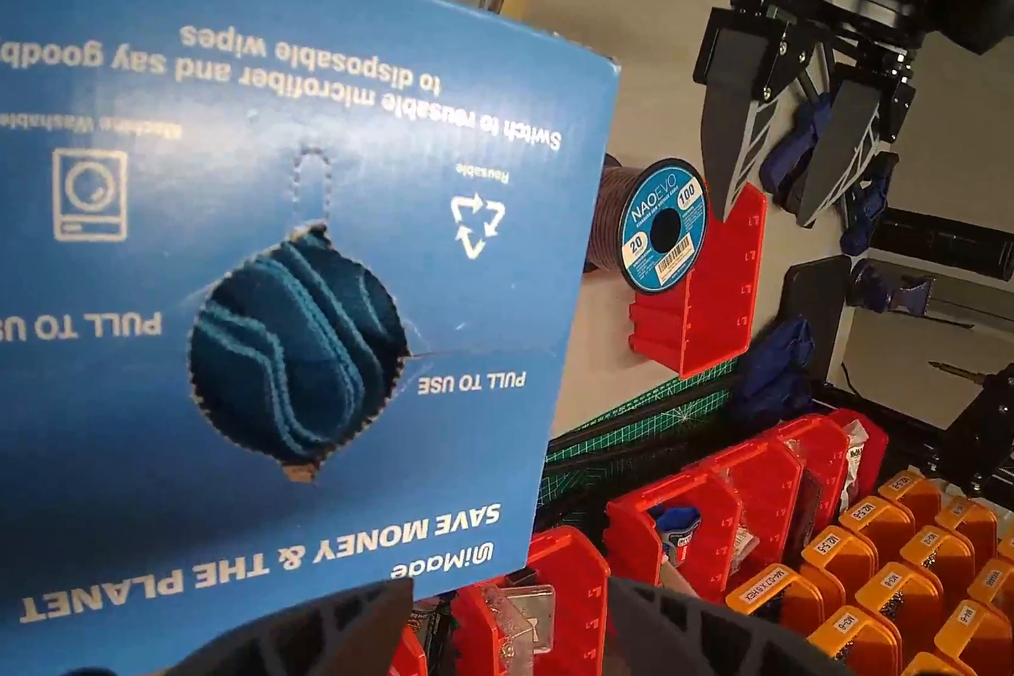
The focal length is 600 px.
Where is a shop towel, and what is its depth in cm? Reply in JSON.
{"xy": [298, 363], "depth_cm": 16.1}
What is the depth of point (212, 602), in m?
0.159
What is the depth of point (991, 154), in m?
1.741
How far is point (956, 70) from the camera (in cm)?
174.2
